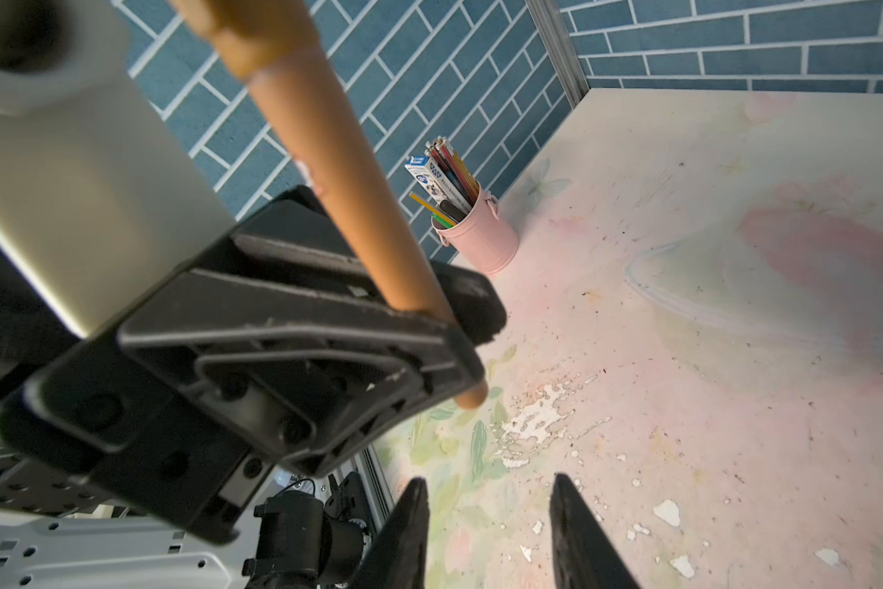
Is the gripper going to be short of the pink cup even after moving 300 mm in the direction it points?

yes

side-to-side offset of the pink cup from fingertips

right by 2 mm

